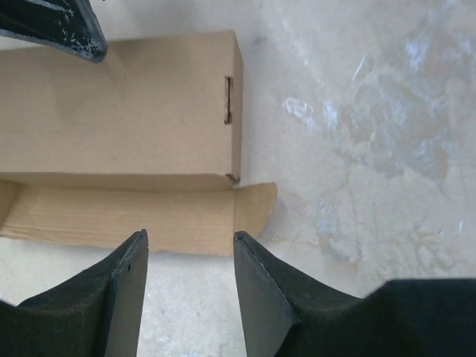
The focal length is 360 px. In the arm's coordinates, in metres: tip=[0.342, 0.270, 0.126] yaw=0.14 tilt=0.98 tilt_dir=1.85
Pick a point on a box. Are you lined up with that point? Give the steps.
Box: pixel (108, 148)
Where the gripper would land, going straight down: (221, 225)
Gap right in the picture ≈ -0.066 m
Gap up in the picture ≈ 0.048 m
Picture right, in the arm's axes = (cos(yaw), sin(yaw)) = (cos(0.14), sin(0.14)) = (0.990, 0.140)
Picture up, in the arm's axes = (-sin(yaw), cos(yaw)) = (-0.140, 0.990)
Move = gap right × picture right + gap up × picture up = -0.066 × (0.990, 0.140) + 0.048 × (-0.140, 0.990) = (-0.072, 0.038) m
Goal = tip + move = (0.342, 0.270) + (-0.072, 0.038) = (0.270, 0.308) m
Length of the move = √((-0.072)² + 0.038²) = 0.081 m
Lined up (within 0.02 m)? 0.081 ≥ 0.02, so no
